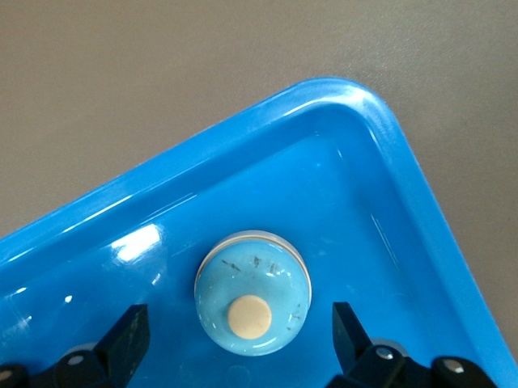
Edge to edge, the blue bell at [252, 304] spans 2.3 inches.
The blue bell at [252, 304] lies at roughly 5.7 inches from the camera.
